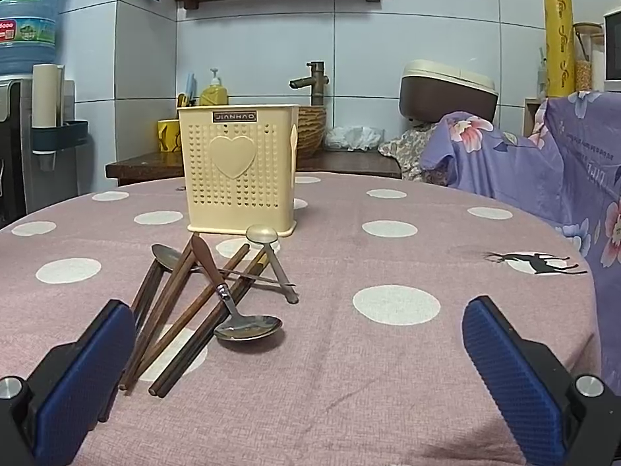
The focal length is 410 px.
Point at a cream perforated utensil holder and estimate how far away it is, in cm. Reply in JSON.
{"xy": [237, 150], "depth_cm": 46.2}
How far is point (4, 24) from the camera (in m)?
0.825
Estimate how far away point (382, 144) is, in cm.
123.1
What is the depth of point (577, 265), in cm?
35.2
